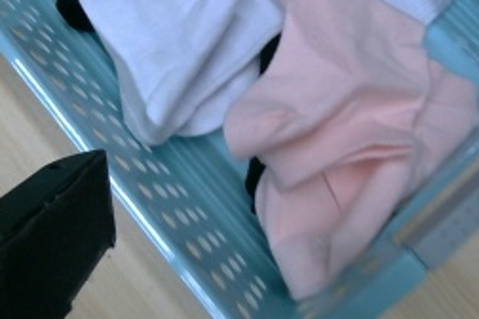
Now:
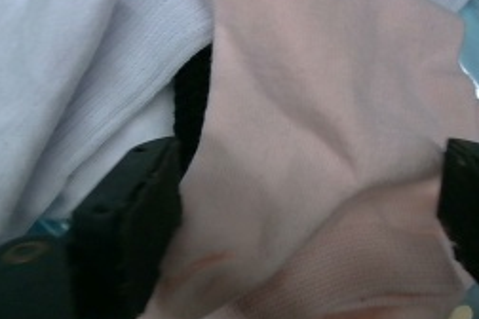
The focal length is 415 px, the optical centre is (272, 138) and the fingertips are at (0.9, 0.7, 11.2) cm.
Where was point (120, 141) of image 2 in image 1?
[227, 90]
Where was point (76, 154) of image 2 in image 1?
[203, 94]
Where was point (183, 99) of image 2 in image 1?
[263, 63]
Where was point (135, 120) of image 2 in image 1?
[237, 76]
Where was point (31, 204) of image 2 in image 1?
[176, 117]
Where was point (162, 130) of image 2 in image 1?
[250, 83]
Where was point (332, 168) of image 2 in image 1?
[342, 77]
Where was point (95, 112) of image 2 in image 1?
[216, 71]
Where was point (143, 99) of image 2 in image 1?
[243, 63]
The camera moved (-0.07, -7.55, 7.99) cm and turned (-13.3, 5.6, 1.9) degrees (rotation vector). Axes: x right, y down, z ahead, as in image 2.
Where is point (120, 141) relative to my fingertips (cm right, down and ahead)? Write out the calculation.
Match in image 1: (227, 90)
Lens distortion: small
Without the rotation = (227, 90) rotated by (13.3, -5.6, -1.9) degrees = (178, -12)
Parallax in y = -12 - 141 = -153 px
Pixels from centre = -12 - 138 = -150 px
Depth = (focal length * move down - pixels from centre * move ahead) / parallax = (415 * (-7.55) - (-150) * 7.99) / (-153) = (-3133.25 - (-1198.5)) / (-153) = -1934.75 / (-153) = 12.6 cm
Right of the camera = (x - centre x) * depth / focal length = (120 - 272) * 12.6 / 415 = -4.6 cm
Down from the camera = (y - centre y) * depth / focal length = (141 - 138) * 12.6 / 415 = 0.1 cm
From the fingertips = (right, down, depth) - fingertips = (-4.6, 0.1, 12.6) - (0.9, 0.7, 11.2) = (-5.5, -0.6, 1.4) cm
Is that point where the fingertips would close? no
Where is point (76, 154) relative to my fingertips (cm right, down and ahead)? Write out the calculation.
Match in image 1: (203, 94)
Lens distortion: small
Without the rotation = (203, 94) rotated by (13.3, -5.6, -1.9) degrees = (152, -7)
Parallax in y = -7 - 154 = -161 px
Pixels from centre = -7 - 138 = -145 px
Depth = (focal length * move down - pixels from centre * move ahead) / parallax = (415 * (-7.55) - (-145) * 7.99) / (-161) = (-3133.25 - (-1158.55)) / (-161) = -1974.7 / (-161) = 12.3 cm
Right of the camera = (x - centre x) * depth / focal length = (76 - 272) * 12.3 / 415 = -5.8 cm
Down from the camera = (y - centre y) * depth / focal length = (154 - 138) * 12.3 / 415 = 0.5 cm
From the fingertips = (right, down, depth) - fingertips = (-5.8, 0.5, 12.3) - (0.9, 0.7, 11.2) = (-6.7, -0.2, 1.1) cm
Is that point where the fingertips would close? no
